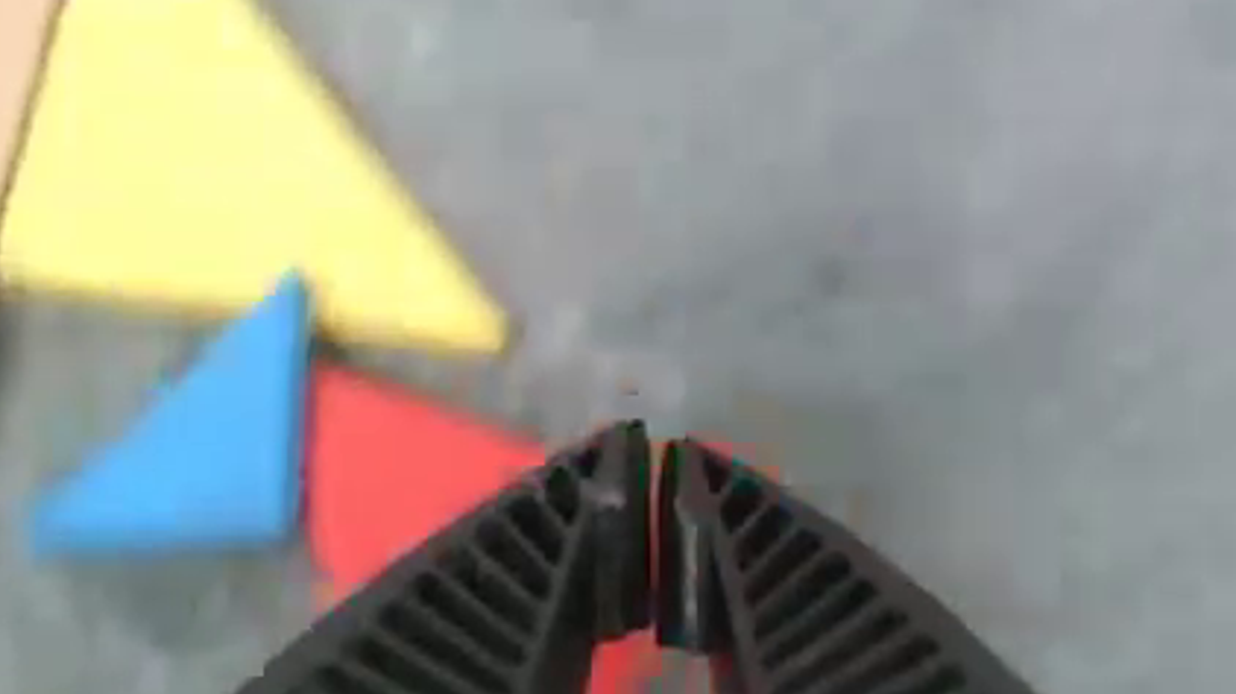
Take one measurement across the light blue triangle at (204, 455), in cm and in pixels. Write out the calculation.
Real size ~ 2.3 cm
Edges: (156, 402), (283, 541)
Size in pixels = sqrt((283 - 156)**2 + (541 - 402)**2) = 188 px
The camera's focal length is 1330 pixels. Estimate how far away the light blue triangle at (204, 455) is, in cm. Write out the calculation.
Distance = focal length * real size / size in pixels = 1330 * 2.3 / 188 = 16.3 cm
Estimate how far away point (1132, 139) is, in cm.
24.6
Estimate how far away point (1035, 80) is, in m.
0.243
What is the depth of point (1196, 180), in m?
0.247
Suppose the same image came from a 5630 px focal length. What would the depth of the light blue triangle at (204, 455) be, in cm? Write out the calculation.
Distance = focal length * real size / size in pixels = 5630 * 2.3 / 188 = 68.9 cm
